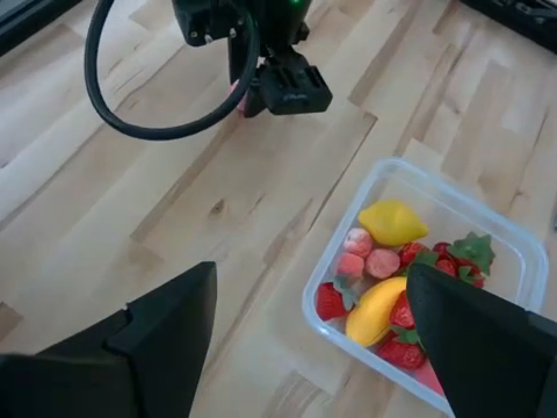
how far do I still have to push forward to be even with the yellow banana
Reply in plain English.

16.2 cm or so.

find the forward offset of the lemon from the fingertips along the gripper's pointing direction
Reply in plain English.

The lemon is 22.2 cm ahead.

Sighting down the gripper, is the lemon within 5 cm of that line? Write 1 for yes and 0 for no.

0

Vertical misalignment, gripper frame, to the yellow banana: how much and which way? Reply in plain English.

You need 12.5 cm down.

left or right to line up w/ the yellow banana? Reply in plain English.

Right, as far as I can tell.

